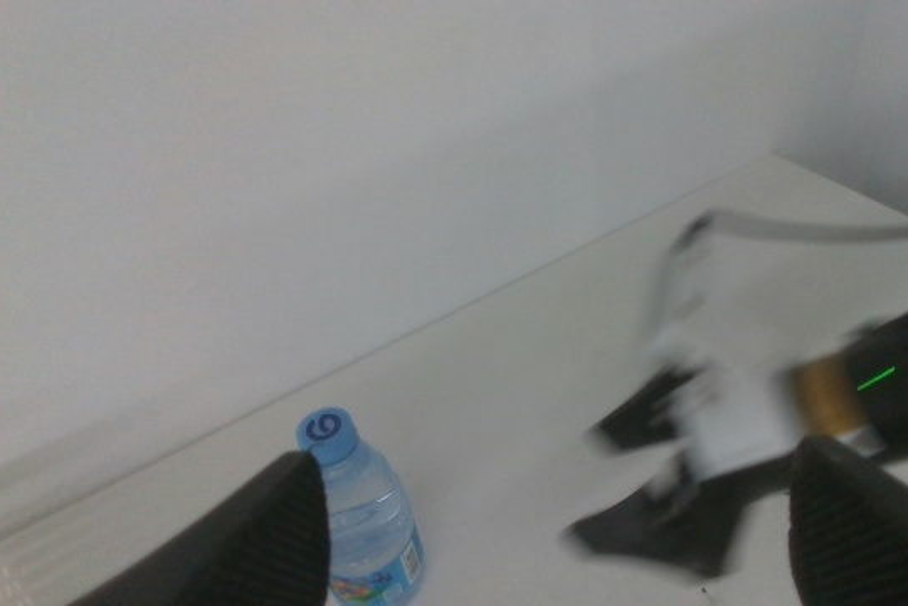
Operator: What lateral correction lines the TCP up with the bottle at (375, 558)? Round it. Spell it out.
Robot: Ten centimetres to the left
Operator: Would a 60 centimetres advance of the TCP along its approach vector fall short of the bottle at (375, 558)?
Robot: No
